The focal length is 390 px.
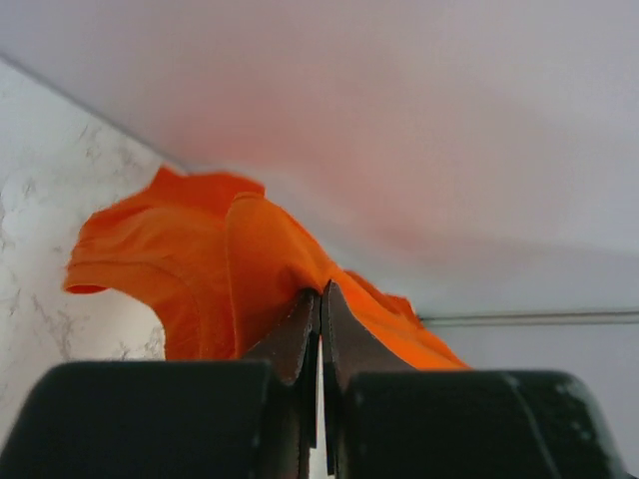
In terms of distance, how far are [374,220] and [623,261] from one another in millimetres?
398

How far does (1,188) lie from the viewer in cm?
40.4

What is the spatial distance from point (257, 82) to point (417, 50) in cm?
16.3

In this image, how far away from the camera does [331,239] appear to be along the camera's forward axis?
715mm

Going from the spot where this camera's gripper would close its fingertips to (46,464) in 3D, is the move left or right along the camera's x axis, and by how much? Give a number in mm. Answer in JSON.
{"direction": "left", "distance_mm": 19}

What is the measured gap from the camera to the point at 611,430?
74.7cm

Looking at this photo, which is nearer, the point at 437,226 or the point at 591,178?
the point at 591,178

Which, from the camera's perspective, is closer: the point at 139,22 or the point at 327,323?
the point at 327,323

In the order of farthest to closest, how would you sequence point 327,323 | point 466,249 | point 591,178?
point 466,249, point 591,178, point 327,323

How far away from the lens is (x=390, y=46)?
13.19 inches

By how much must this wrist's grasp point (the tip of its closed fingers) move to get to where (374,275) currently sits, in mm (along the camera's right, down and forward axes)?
(109, 57, 699)

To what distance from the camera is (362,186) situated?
54.2 cm

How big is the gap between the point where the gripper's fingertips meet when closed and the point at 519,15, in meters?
0.28

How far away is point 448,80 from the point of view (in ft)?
1.17

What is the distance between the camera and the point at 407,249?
70.2 cm

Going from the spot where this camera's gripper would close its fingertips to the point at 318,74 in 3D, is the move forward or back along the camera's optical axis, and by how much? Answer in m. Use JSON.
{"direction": "forward", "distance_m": 0.228}

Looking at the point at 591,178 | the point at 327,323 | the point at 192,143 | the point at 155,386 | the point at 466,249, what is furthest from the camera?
the point at 466,249

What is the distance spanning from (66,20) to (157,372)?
461mm

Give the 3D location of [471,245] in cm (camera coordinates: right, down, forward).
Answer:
(24.3, 0.8, 64.7)

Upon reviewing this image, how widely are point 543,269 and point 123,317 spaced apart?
0.66 metres

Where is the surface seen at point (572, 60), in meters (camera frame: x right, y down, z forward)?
(0.202, -0.148, 0.317)

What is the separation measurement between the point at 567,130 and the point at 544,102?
4.9cm

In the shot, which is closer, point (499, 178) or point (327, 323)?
point (327, 323)

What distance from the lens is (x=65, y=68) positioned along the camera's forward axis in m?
0.42

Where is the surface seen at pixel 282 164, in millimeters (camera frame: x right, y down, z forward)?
(-58, -103, 525)

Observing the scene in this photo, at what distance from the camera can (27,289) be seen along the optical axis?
1.335ft

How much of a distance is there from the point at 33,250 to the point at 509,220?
0.59 meters
